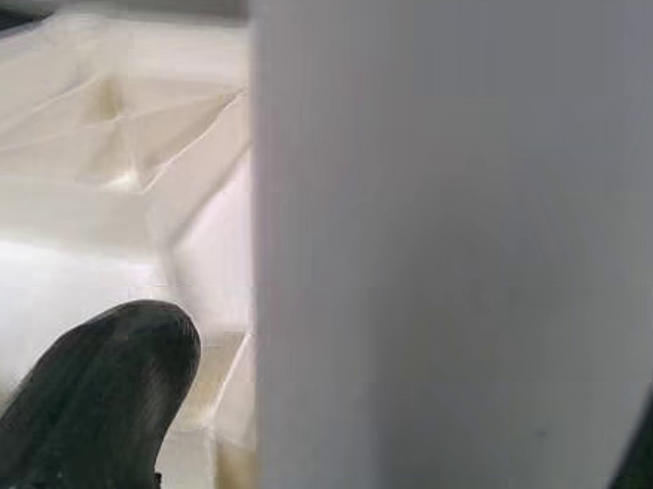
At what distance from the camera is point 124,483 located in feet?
0.234

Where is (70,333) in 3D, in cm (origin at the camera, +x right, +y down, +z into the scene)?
(-3.6, 1.3, 8.4)

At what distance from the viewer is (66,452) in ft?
0.197

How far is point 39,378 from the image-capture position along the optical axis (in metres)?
0.069

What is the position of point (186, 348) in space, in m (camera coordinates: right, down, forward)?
(-0.020, 0.015, 0.086)

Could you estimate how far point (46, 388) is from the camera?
0.066 m

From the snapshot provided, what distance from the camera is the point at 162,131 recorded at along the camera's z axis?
1.077 ft

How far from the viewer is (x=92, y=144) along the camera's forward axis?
12.02 inches

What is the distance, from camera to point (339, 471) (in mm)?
65

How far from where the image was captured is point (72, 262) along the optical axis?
0.219 metres

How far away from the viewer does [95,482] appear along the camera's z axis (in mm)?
64

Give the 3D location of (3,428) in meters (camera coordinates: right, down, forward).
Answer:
(-0.033, 0.019, 0.061)
